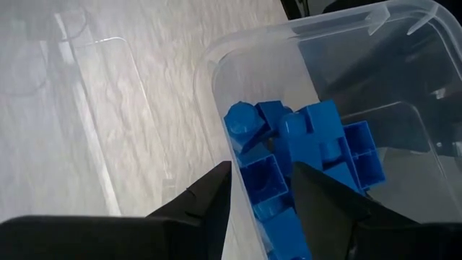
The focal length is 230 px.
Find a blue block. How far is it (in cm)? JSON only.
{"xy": [262, 175], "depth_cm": 21.4}
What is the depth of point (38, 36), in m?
0.26
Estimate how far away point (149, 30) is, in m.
0.28
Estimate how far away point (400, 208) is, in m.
0.29
